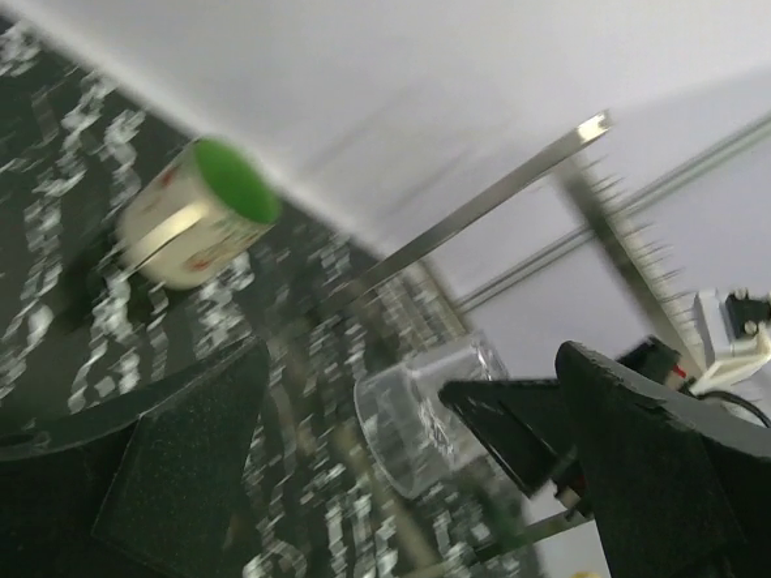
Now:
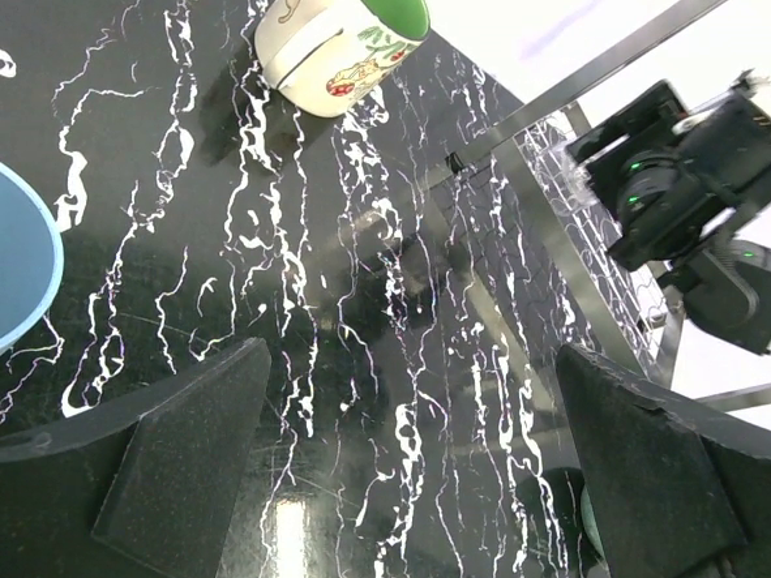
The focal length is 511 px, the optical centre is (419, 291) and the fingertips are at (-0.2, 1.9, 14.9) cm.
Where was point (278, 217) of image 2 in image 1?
[136, 380]
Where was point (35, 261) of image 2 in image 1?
out of view
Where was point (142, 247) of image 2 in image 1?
out of view
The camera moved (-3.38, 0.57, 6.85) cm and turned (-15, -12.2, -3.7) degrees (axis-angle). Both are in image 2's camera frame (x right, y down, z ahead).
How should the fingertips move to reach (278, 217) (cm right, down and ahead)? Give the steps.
In image 1: (136, 380)
Lens distortion: too large to triangulate
Depth ≈ 37.8 cm
Right of the camera = (x - centre x) · depth / focal length = (278 - 419) · 37.8 / 511 = -10.4 cm
Down from the camera = (y - centre y) · depth / focal length = (217 - 291) · 37.8 / 511 = -5.5 cm
From the fingertips = (right, down, depth) - fingertips = (-10.4, -5.5, 37.8) - (-0.2, 1.9, 14.9) = (-10.2, -7.4, 22.9) cm
Between the fingers? no
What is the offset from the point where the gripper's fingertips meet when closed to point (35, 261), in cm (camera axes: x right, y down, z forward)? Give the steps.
In image 1: out of view, so can't triangulate
Depth ≈ 17.7 cm
Right of the camera ≈ -13.5 cm
Down from the camera ≈ -1.1 cm
From the fingertips = (right, down, depth) - fingertips = (-13.5, -1.1, 17.7) - (-0.2, 1.9, 14.9) = (-13.3, -3.0, 2.8) cm
Between the fingers? no
